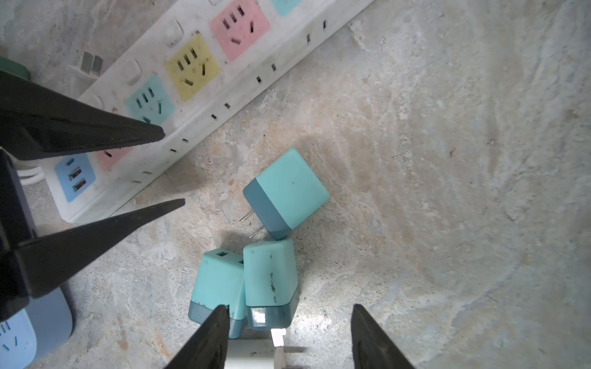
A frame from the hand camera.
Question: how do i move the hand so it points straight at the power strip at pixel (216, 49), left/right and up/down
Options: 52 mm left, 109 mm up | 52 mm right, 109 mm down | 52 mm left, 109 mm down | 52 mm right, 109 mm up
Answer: 52 mm left, 109 mm up

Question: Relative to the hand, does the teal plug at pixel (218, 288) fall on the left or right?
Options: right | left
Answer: left

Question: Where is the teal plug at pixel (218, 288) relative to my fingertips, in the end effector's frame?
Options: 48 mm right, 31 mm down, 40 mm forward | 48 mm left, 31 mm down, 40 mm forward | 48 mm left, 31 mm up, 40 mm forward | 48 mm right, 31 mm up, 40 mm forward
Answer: 48 mm left, 31 mm down, 40 mm forward

